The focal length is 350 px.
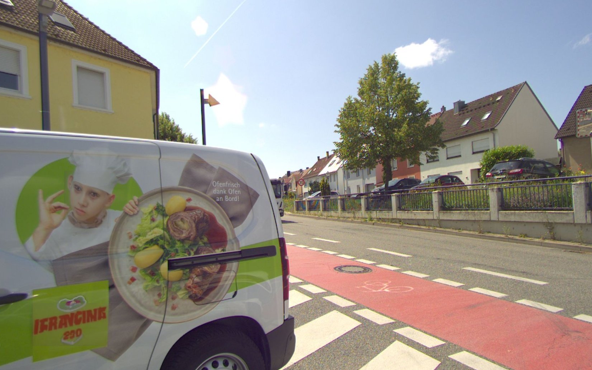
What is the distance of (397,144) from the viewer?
1903 centimetres

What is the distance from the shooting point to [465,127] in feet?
131

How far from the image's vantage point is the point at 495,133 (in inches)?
1431

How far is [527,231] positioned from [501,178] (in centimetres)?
210

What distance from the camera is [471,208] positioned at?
44.5 feet

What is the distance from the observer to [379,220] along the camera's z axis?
17760mm

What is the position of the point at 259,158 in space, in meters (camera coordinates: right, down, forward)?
(-0.25, -0.17, 2.42)

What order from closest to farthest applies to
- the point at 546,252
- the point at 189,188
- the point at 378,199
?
the point at 189,188, the point at 546,252, the point at 378,199

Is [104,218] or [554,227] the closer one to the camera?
[104,218]

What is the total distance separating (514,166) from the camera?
15.3 meters

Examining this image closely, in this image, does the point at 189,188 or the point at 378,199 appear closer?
the point at 189,188

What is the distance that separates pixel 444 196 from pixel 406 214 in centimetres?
207

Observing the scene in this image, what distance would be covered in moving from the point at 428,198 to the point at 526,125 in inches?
1182

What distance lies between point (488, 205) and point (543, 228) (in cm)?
189

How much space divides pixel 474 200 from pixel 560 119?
23551 mm

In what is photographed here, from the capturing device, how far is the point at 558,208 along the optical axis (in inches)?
435

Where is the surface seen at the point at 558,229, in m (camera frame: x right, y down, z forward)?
(8.06, 1.32, 11.09)

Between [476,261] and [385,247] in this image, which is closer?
[476,261]

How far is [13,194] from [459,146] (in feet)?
145

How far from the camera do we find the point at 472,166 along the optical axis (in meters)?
40.0

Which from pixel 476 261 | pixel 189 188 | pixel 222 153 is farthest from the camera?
pixel 476 261

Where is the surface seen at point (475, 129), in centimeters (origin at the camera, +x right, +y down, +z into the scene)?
(1896, -561, 3801)

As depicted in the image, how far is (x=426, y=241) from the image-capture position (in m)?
11.1
